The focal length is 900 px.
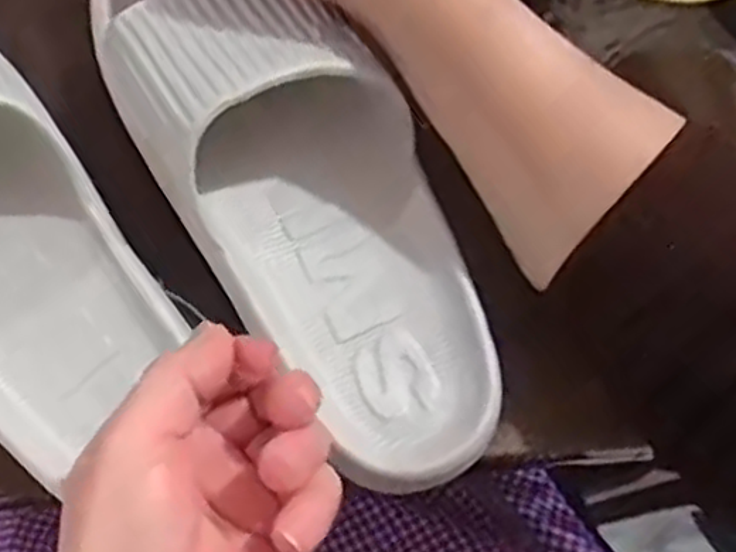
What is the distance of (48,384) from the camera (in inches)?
13.65

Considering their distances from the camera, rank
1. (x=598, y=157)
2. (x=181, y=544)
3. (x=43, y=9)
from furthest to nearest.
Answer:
(x=43, y=9) > (x=598, y=157) > (x=181, y=544)

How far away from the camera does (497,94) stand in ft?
1.127

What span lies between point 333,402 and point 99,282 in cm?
10.9

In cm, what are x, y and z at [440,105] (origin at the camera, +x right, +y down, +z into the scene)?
(2.7, -6.5, 35.6)

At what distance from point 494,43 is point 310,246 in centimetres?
10.6

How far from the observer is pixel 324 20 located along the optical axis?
371mm

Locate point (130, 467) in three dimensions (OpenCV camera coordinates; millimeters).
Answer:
(-68, 55, 252)

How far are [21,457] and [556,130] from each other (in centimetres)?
23.7

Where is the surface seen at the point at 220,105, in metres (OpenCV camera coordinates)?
(-0.055, -0.063, 0.335)

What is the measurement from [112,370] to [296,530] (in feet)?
0.429

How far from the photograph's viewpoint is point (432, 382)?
36.0 cm

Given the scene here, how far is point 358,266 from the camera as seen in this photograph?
14.84 inches

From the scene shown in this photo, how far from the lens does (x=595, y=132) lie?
1.121 ft

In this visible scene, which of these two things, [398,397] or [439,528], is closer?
[398,397]

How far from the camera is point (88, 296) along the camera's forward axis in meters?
0.361

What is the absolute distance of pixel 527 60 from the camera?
1.119 feet

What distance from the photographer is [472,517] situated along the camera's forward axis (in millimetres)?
568

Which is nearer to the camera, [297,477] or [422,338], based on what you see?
[297,477]

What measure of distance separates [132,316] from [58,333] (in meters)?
0.031

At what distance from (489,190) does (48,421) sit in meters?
0.195

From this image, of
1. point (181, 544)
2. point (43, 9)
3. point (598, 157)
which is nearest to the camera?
point (181, 544)

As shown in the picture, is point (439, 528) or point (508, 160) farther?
point (439, 528)
